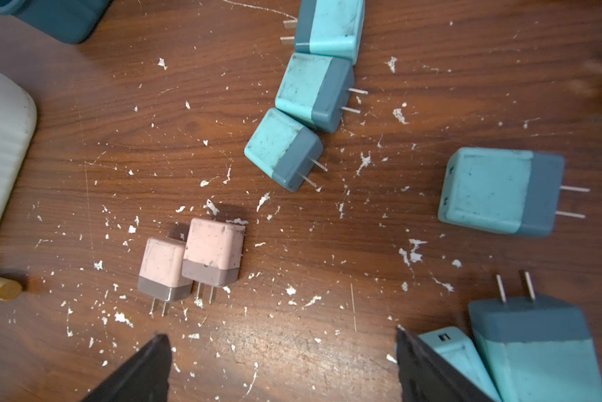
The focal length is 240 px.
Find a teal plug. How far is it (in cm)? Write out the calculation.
Location: (284, 149)
Edge pixels: (255, 130), (311, 168)
Size in the image = √((311 - 255)² + (168 - 130)²) = 68 px
Physical size ≈ 5.0 cm
Distance from the camera = focal length · physical size / size in the image = 240 · 5.0 / 68 = 17.6 cm
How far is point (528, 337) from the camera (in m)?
0.120
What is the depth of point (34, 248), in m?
0.308
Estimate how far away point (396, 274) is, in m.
0.165
